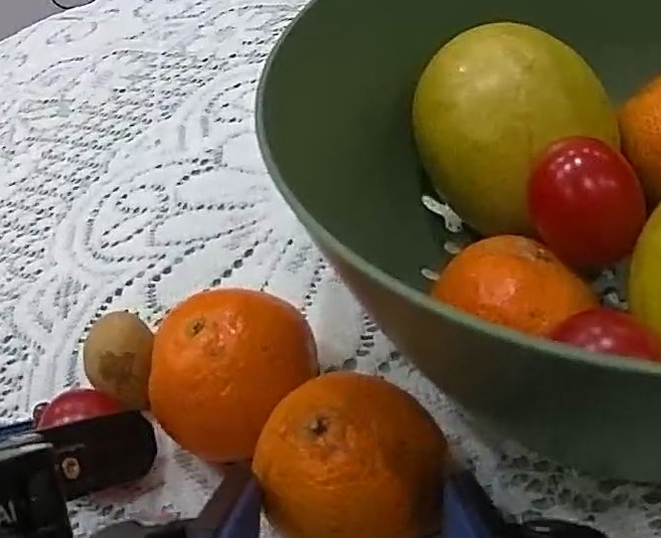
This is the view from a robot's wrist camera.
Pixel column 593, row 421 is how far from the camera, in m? Estimated at 0.114 metres.
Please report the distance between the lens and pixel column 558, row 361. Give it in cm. That's 10.1 centimetres.
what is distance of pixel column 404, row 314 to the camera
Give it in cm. Close to 12.2 centimetres.
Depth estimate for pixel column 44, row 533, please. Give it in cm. Around 11.8 centimetres.
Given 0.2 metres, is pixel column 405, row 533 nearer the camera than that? Yes
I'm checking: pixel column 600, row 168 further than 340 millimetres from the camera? No
